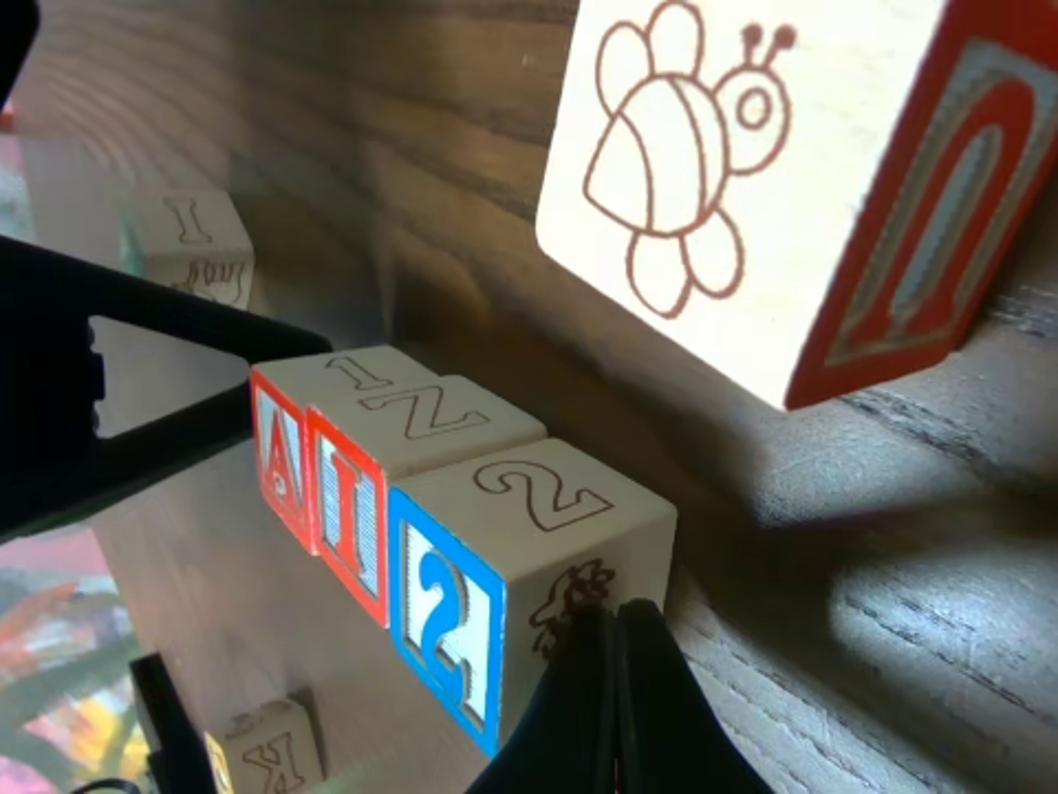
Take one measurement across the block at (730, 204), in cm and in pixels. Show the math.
Physical size ~ 4.1 cm
Opposite edges: (541, 204), (1030, 204)
Apparent size = 1030 - 541 = 489 px
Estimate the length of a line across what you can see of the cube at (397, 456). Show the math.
Physical size ~ 3.9 cm
Opposite edges: (319, 551), (463, 378)
Apparent size = sqrt((463 - 319)**2 + (551 - 378)**2) = 225 px
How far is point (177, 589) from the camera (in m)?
0.433
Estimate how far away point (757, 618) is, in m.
0.092
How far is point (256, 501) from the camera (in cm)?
26.0
